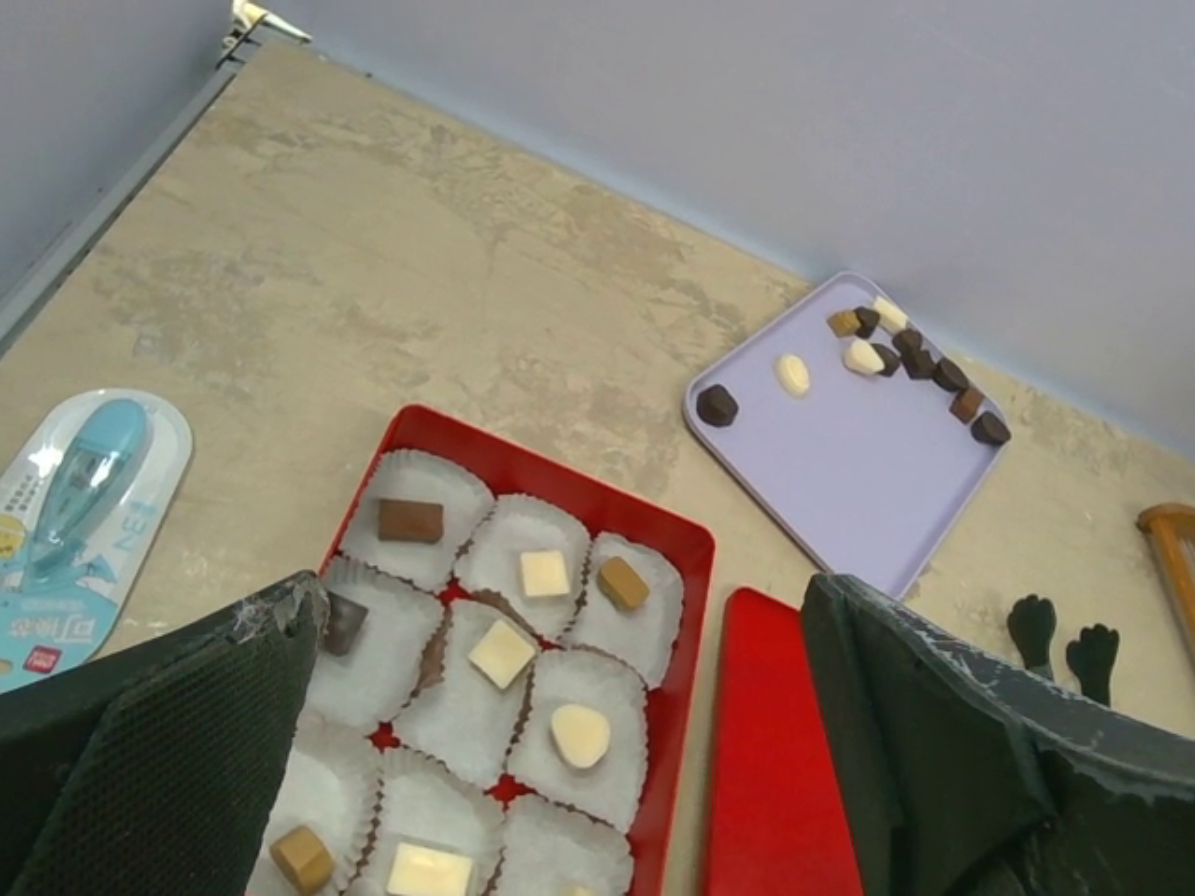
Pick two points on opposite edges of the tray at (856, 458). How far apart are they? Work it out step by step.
Real size ~ 22.6 cm
Edges: (758, 330), (947, 531)
Size in pixels = sqrt((947 - 758)**2 + (531 - 330)**2) = 276 px
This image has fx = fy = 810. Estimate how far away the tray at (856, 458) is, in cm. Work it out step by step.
Distance = focal length * real size / size in pixels = 810 * 22.6 / 276 = 66.3 cm
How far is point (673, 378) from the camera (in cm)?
61.6
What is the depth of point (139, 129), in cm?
55.4
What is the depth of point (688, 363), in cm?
63.3
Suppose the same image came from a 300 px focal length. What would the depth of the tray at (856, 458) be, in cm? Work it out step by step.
Distance = focal length * real size / size in pixels = 300 * 22.6 / 276 = 24.6 cm
